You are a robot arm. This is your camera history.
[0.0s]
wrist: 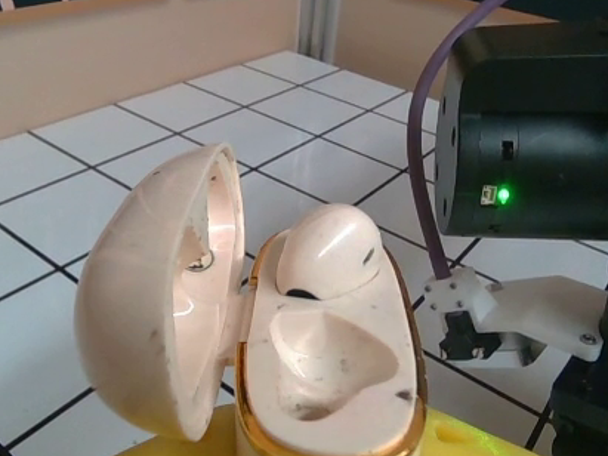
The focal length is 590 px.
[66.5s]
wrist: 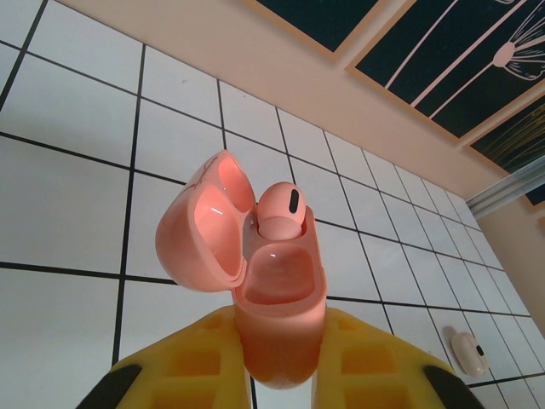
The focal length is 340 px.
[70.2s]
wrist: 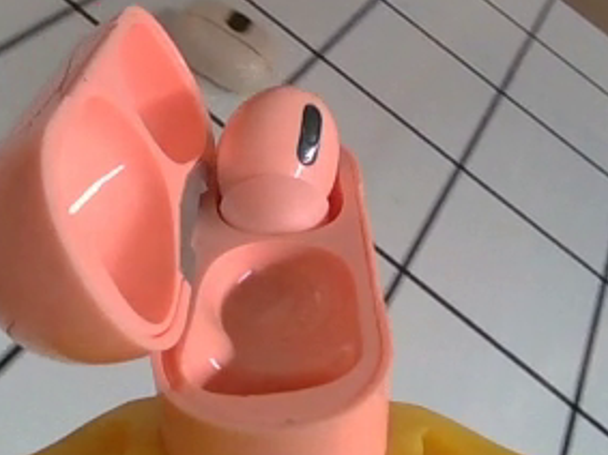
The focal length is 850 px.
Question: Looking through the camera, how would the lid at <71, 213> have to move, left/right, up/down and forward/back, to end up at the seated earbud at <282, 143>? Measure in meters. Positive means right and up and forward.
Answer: 0.018, 0.006, 0.031

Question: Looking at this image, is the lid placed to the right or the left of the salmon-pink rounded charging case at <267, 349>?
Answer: left

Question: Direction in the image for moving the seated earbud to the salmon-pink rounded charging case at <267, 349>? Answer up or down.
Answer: down

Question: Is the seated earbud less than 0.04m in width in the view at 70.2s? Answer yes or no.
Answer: Yes.

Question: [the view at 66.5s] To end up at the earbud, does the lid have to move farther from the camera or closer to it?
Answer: farther

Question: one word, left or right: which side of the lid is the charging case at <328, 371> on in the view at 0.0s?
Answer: right

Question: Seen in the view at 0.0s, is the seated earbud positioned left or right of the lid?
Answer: right

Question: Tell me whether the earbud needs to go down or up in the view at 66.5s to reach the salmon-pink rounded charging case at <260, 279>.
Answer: down

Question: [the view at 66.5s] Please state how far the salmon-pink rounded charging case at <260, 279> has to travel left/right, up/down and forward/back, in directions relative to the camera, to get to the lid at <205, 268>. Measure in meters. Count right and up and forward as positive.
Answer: -0.010, 0.006, -0.016

